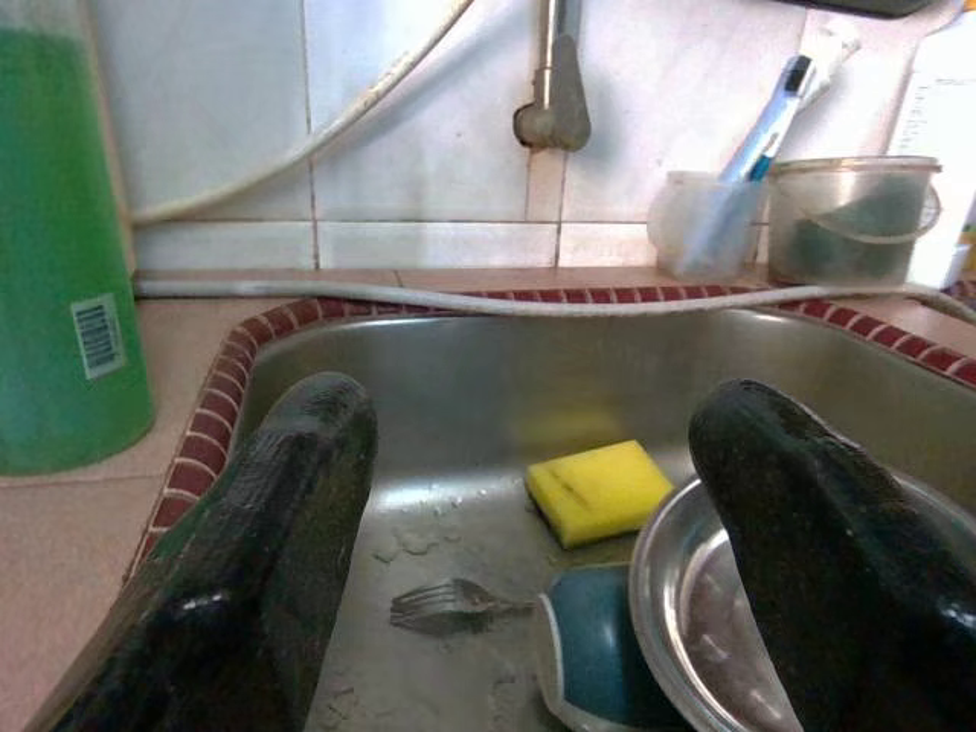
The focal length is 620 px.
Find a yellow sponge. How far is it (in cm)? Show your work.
Pixel: (595, 494)
Edge pixels: (542, 509), (662, 475)
Apparent size = sqrt((662 - 542)**2 + (509 - 475)**2) = 125 px
Real size ~ 9.2 cm
Distance from the camera = focal length * real size / apparent size = 620 * 9.2 / 125 = 45.6 cm
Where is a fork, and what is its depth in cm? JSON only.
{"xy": [455, 603], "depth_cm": 36.8}
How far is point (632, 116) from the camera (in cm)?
47.1
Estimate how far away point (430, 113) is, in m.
0.430
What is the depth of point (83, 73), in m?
0.187
